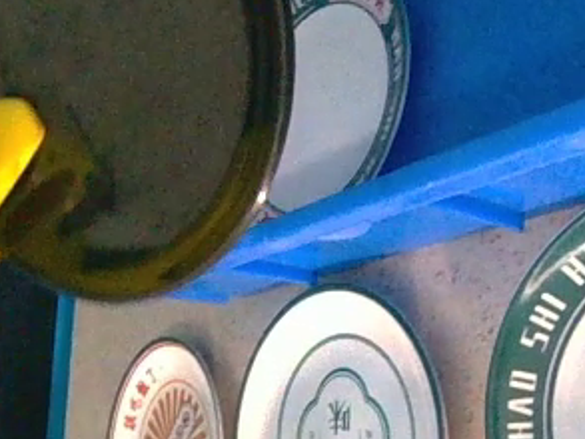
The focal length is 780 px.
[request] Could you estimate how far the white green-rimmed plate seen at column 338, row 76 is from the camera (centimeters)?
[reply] About 48.0 centimeters.
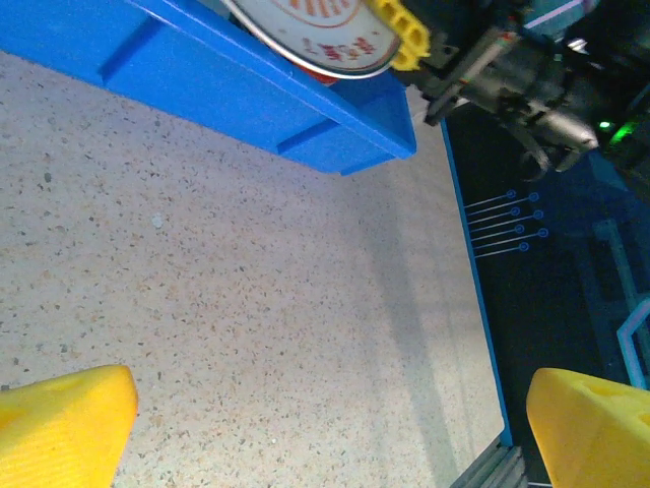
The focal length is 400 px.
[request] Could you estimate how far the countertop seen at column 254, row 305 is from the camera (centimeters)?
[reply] About 30.1 centimeters.
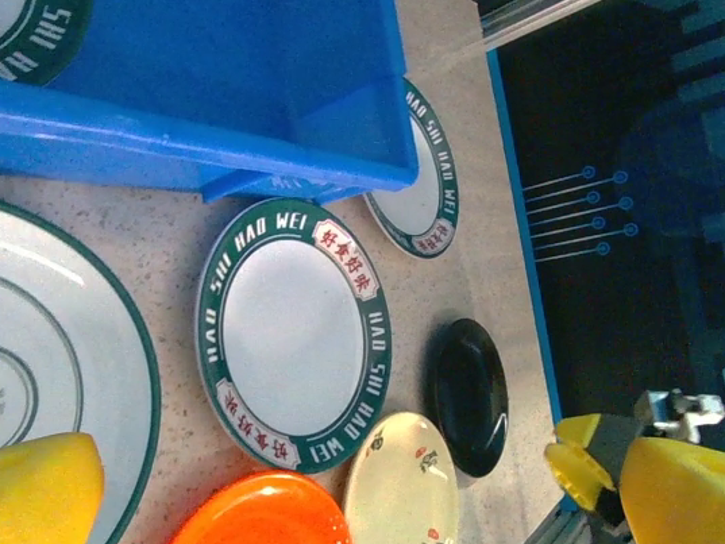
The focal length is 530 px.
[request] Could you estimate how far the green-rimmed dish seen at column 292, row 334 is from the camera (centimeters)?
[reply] About 35.4 centimeters.
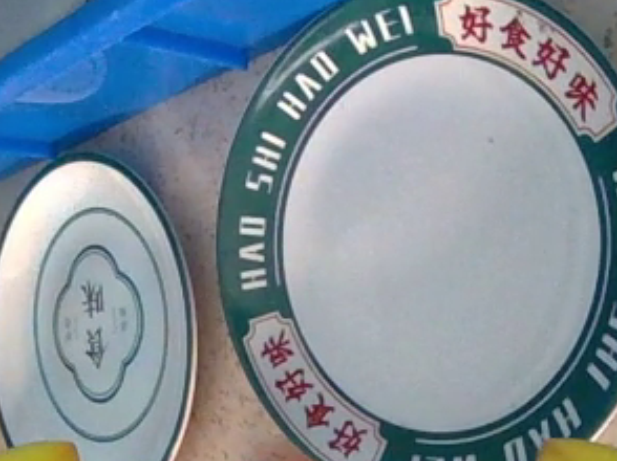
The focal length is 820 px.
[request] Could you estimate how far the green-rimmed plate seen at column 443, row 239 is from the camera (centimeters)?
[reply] About 28.6 centimeters.
